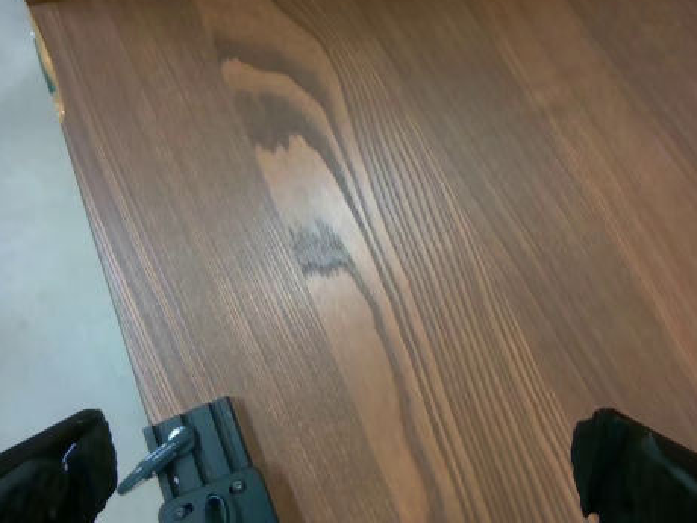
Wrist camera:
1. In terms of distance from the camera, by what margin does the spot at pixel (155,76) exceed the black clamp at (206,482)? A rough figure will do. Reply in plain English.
The front-to-back separation from the black clamp at (206,482) back to the spot at pixel (155,76) is 11 centimetres.
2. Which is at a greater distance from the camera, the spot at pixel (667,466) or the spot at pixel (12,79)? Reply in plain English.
Of the two, the spot at pixel (667,466) and the spot at pixel (12,79), the farther is the spot at pixel (12,79).
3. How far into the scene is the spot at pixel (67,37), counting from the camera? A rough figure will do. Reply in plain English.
The spot at pixel (67,37) lies at roughly 45 centimetres from the camera.
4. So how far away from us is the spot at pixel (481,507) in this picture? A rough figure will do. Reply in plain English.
The camera's distance to the spot at pixel (481,507) comes out to 36 centimetres.
